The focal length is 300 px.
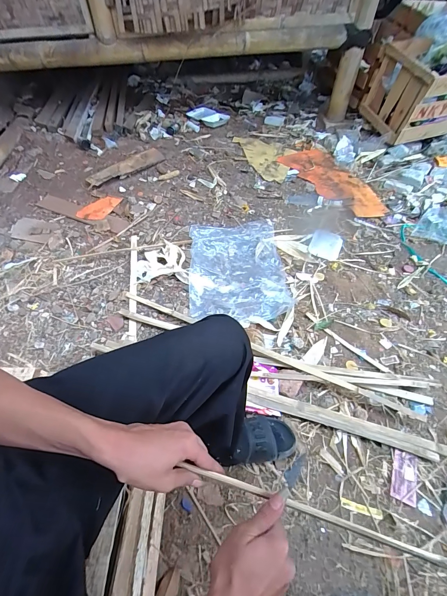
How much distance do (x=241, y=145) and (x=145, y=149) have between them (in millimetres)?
553

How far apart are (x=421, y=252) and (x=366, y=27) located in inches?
45.26

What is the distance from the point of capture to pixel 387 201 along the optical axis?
55.62 inches

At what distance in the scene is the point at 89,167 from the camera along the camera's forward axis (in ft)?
5.142

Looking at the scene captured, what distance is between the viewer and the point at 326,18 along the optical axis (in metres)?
1.384

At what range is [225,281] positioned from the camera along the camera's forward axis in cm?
111.2

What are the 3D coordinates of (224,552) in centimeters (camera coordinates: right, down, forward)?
(0.1, 27.5, 32.2)

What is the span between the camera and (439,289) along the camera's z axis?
109.5 cm

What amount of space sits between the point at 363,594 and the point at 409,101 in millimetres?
1843

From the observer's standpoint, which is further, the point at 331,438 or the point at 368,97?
the point at 368,97

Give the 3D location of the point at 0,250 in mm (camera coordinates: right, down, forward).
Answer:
(-921, -197, 1234)

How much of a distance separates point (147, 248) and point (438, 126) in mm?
1612

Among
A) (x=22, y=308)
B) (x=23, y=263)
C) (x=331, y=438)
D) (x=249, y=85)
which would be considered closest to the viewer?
(x=331, y=438)

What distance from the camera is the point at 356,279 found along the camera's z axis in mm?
1123

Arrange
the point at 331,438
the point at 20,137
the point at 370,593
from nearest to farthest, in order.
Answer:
the point at 370,593, the point at 331,438, the point at 20,137

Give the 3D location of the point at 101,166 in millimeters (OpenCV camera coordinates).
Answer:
(-645, -698, 1577)

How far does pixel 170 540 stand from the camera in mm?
655

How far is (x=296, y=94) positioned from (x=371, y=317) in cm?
175.9

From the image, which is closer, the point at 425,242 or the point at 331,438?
the point at 331,438

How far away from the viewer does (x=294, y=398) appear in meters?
0.833

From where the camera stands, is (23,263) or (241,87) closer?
(23,263)

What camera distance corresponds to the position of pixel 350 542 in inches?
25.64

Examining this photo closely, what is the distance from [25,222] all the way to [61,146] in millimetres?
618
